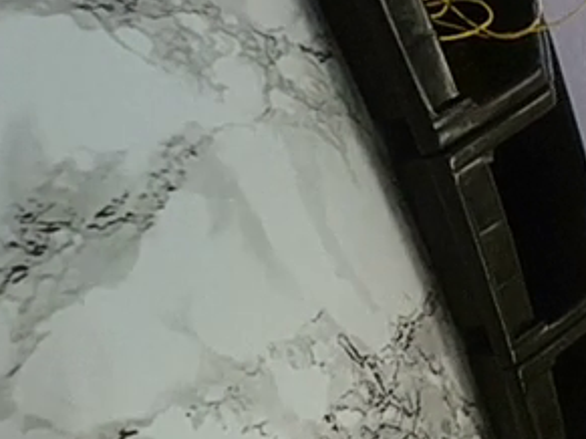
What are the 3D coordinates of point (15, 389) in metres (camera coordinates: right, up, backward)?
(-0.050, -0.032, -0.113)

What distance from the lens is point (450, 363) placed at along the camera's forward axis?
1.084 feet

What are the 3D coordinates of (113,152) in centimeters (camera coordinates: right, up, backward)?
(-4.1, 1.5, -15.0)

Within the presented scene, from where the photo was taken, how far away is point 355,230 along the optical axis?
260 mm

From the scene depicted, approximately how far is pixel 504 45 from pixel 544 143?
13.5 centimetres

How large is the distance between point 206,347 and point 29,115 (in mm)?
71

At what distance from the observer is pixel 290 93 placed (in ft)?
0.774

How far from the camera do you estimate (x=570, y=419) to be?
39.9cm

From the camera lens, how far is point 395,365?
0.268 m

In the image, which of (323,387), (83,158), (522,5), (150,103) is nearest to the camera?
(83,158)

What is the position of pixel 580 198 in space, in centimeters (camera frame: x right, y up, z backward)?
(17.7, 1.1, -39.4)

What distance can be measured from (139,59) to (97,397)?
8.4 centimetres

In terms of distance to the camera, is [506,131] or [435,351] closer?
[506,131]

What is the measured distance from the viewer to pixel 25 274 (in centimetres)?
12.1

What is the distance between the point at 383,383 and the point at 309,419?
2.45 inches

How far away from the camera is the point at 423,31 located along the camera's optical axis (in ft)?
0.852

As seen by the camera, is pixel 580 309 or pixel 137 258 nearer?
pixel 137 258

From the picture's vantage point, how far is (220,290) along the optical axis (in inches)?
6.89

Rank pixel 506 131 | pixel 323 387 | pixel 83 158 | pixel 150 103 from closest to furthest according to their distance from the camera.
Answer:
pixel 83 158, pixel 150 103, pixel 323 387, pixel 506 131

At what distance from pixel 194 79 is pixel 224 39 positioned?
1.05 inches

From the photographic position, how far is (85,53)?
0.484 ft

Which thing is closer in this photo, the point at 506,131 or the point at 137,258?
the point at 137,258

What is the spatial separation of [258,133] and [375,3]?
83mm
